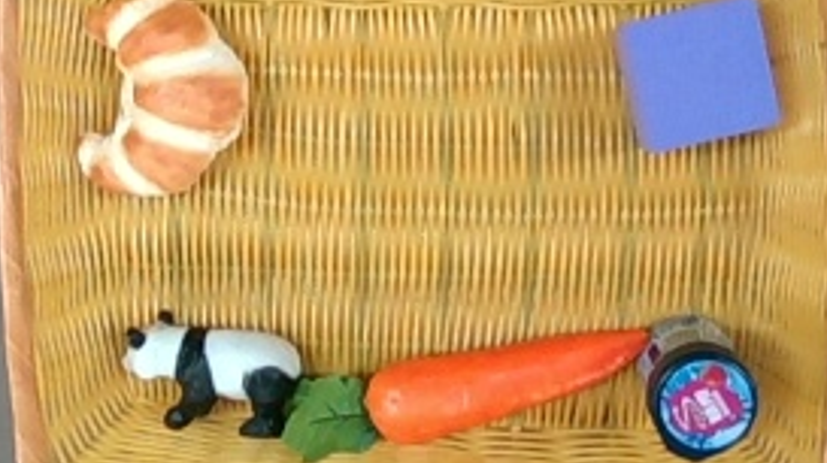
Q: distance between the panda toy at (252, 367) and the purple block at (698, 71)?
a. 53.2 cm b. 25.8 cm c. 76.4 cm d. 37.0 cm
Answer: b
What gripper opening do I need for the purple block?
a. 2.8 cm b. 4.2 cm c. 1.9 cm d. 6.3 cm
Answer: d
